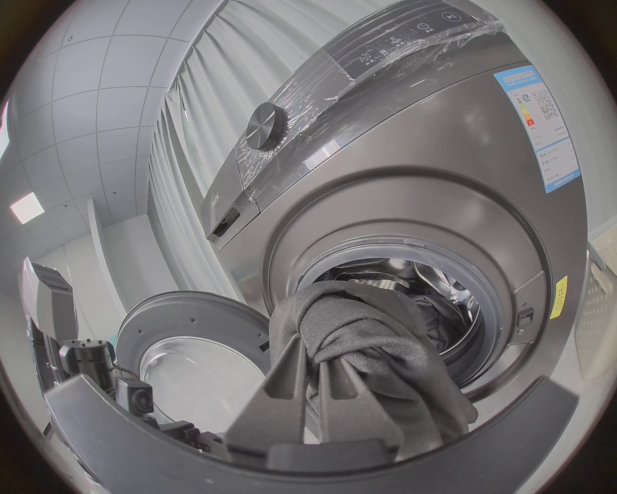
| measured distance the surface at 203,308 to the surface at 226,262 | 12.6 cm |
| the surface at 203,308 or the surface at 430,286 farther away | The surface at 430,286 |
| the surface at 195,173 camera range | 115.9 cm |
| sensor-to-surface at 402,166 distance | 12.9 cm |
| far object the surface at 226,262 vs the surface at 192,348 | The surface at 226,262 |
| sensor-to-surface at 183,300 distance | 25.8 cm |
